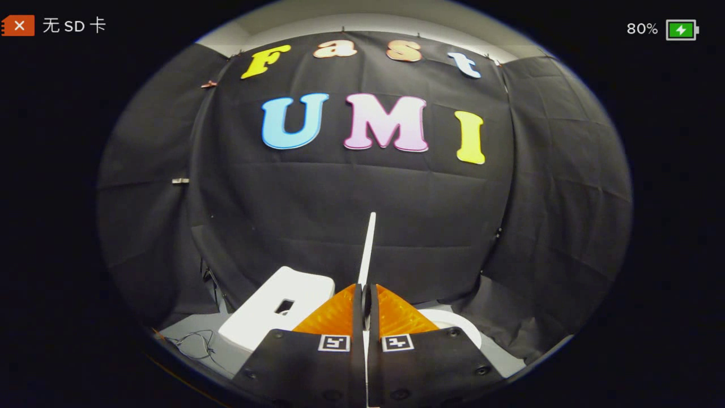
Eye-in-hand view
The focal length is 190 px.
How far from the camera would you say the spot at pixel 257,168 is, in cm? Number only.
71.6

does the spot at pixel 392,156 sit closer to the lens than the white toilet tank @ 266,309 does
Nope

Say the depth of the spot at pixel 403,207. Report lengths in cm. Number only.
78.4

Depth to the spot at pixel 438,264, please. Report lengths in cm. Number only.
86.6

